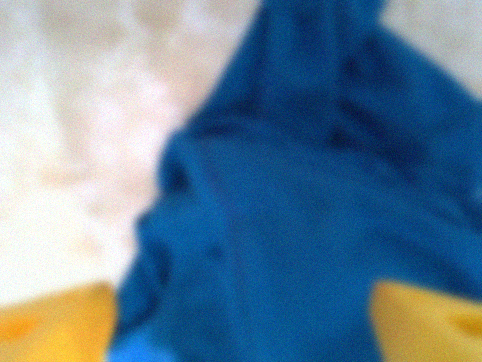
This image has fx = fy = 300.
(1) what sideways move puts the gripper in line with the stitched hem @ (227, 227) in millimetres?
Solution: left by 8 mm
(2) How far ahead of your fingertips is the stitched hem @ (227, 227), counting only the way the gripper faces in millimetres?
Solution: 62 mm
